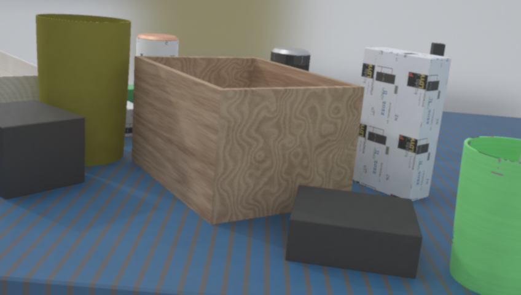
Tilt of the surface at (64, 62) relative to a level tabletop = 89 deg
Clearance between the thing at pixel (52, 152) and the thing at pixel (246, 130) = 7 cm
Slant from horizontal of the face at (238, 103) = 90 deg
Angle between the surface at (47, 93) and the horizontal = 88 deg
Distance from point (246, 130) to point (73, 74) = 22 cm
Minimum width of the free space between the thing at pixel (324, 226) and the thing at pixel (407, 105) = 10 cm
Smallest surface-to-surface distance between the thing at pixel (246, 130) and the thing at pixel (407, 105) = 5 cm
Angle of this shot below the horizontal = 15 deg
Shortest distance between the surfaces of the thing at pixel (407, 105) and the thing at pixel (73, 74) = 27 cm
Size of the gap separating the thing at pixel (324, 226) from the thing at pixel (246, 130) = 2 cm
